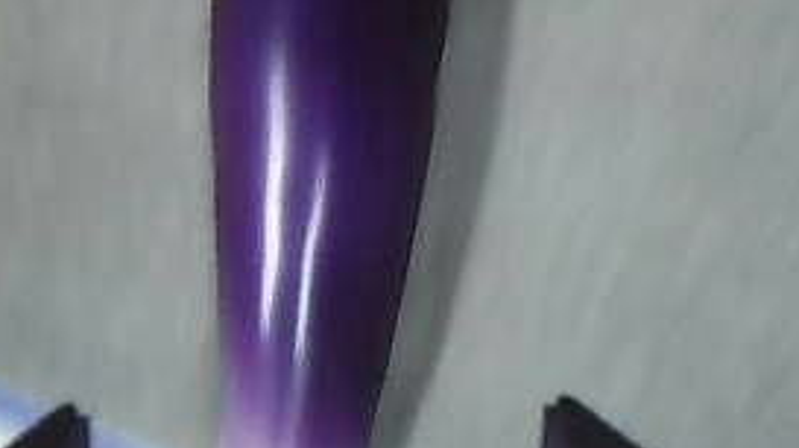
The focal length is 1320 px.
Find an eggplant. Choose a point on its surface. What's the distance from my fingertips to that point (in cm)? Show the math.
Where the fingertips would meet: at (323, 444), depth: about 12.3 cm
Eggplant: at (326, 136), depth: about 25.6 cm
Ahead = object depth - fingertip depth = 25.6 - 12.3 = 13.3 cm
Right of the fingertips: about 0.2 cm
Down from the fingertips: about -2.8 cm
Total distance = sqrt(ahead^2 + right^2 + down^2) = sqrt(13.3^2 + 0.2^2 + (-2.8)^2) = 13.6 cm
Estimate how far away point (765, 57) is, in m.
0.268
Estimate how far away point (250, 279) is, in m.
0.267
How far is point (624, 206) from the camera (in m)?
0.279
